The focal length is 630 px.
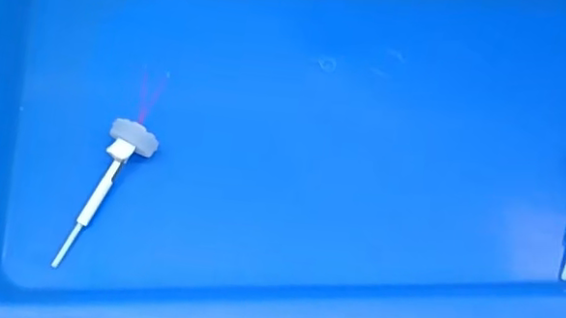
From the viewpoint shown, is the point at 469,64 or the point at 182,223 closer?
the point at 182,223

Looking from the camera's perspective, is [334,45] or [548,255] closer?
[548,255]

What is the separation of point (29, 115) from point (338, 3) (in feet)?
0.555

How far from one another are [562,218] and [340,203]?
0.099m

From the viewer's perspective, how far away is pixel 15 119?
0.271m

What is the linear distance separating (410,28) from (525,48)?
5.7 centimetres

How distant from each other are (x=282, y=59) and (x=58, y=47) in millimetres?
113

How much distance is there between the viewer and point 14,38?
0.913 feet

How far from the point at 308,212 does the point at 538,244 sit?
10.3 cm

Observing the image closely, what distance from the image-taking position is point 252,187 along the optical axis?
12.15 inches

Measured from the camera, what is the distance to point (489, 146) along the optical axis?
0.318 meters

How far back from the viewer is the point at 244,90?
32.4cm

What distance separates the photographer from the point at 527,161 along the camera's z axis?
30.9 cm

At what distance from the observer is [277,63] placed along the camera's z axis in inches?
13.05

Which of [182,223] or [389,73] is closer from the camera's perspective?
[182,223]

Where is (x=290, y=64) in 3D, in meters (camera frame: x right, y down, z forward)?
(0.004, -0.050, 0.333)

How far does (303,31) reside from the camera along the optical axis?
336mm

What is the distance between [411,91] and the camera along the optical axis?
33.4 centimetres

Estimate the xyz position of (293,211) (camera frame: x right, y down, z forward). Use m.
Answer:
(0.005, 0.025, 0.310)

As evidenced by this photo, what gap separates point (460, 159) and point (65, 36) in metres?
0.202

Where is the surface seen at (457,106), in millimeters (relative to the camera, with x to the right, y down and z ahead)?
(88, -27, 328)
